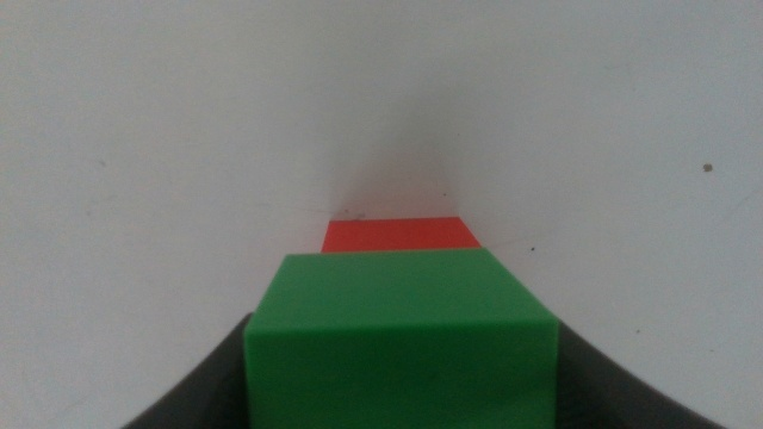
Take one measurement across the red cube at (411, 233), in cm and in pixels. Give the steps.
True size ≈ 5.1 cm
Opposite edges: (325, 236), (471, 232)
Size in the image = √((471 - 325)² + (236 - 232)²) = 146 px
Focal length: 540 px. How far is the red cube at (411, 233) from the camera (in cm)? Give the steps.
Distance from the camera = focal length · true size / size in the image = 540 · 5.1 / 146 = 18.9 cm
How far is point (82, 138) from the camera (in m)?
0.182
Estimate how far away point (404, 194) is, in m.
0.192
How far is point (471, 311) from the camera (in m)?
0.101
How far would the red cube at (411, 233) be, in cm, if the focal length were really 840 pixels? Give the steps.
Distance from the camera = focal length · true size / size in the image = 840 · 5.1 / 146 = 29.3 cm
